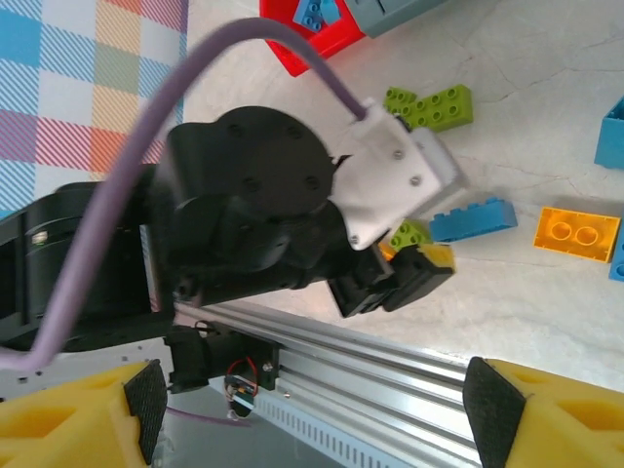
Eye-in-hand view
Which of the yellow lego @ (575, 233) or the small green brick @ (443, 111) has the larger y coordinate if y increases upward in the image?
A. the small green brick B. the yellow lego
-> A
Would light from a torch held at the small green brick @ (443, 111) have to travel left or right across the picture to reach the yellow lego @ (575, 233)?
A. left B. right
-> B
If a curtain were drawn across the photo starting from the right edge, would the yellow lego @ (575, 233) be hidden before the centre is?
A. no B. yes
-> B
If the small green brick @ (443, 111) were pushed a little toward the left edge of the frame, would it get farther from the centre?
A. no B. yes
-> A
